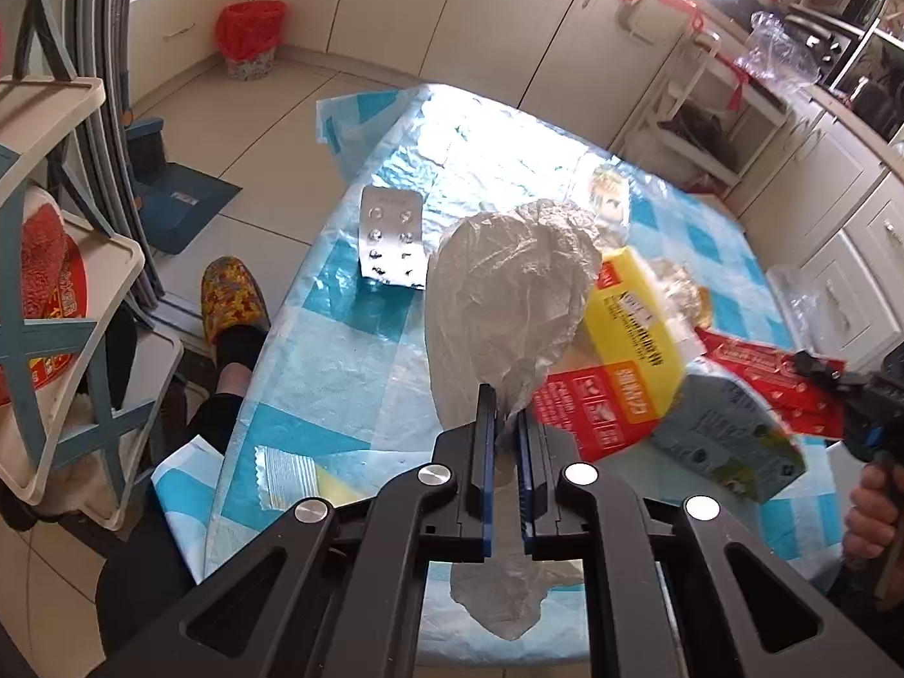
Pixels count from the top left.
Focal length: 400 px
Q1. The milk carton near <725, 431> is fixed in place; which horizontal direction should the silver pill blister be shifted to reach it?
A1. right

Q2. Which way, up or down in the image, would the milk carton near <725, 431> have to slide to end up at the silver pill blister?
A2. up

Q3. From the camera's viewpoint, does the crumpled white plastic bag near <509, 296> sit closer or farther than the red-lined waste bin near <251, 38>?
A3. closer

Q4. Which horizontal direction does the milk carton near <725, 431> take toward the small foil wrapper in this image, right or left?
A4. left

Q5. In this wrist photo, which way must the red-lined waste bin near <251, 38> be shifted sideways to sit at the horizontal centre?
A5. right

Q6. Does the silver pill blister measure more than 8.7 cm in width?
A6. nope

